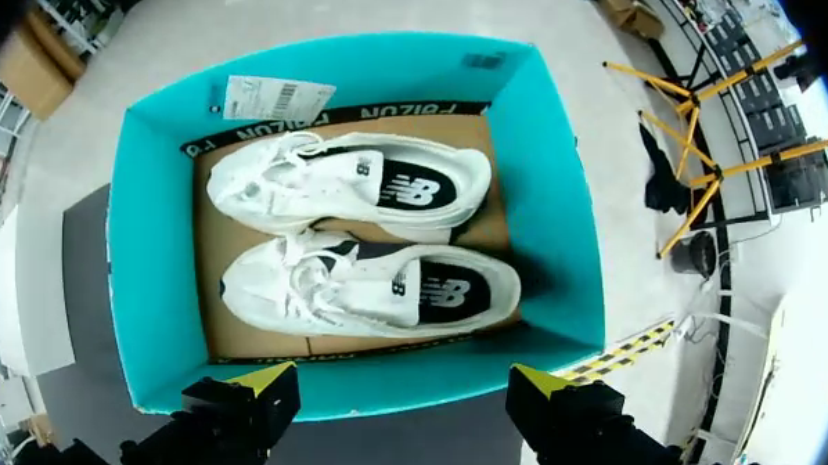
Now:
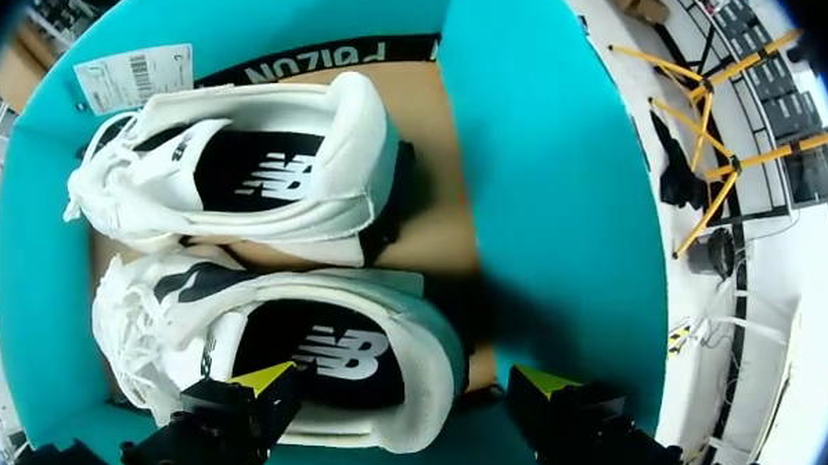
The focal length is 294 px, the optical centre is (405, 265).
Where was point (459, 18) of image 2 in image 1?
[507, 100]
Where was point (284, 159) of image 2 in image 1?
[409, 180]
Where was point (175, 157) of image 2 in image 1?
[360, 172]
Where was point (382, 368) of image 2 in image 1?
[468, 300]
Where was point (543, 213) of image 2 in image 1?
[550, 218]
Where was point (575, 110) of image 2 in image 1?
[567, 175]
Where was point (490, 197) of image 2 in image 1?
[520, 208]
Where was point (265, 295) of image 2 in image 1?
[427, 252]
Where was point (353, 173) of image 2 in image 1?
[477, 197]
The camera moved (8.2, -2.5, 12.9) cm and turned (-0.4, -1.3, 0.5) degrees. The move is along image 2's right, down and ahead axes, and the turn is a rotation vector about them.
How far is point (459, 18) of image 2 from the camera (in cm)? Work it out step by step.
Same point in image 1: (507, 100)
Lens distortion: too large to triangulate
Depth by eye ≈ 13.8 cm
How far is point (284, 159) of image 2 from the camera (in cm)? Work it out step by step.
Same point in image 1: (409, 180)
Lens distortion: too large to triangulate
Depth by eye ≈ 15.6 cm
